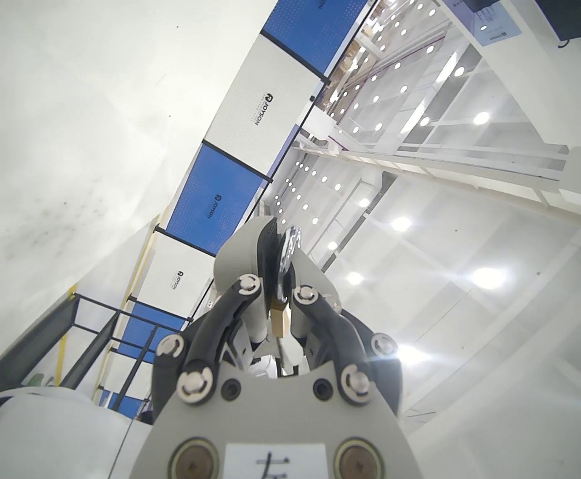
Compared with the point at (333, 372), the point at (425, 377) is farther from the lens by 437 centimetres.
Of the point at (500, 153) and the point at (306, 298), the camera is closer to the point at (306, 298).
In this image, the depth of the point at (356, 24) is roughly 236 centimetres.
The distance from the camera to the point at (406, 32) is 567 centimetres.
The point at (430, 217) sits 474 centimetres from the camera.
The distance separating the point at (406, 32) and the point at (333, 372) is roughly 889 centimetres.
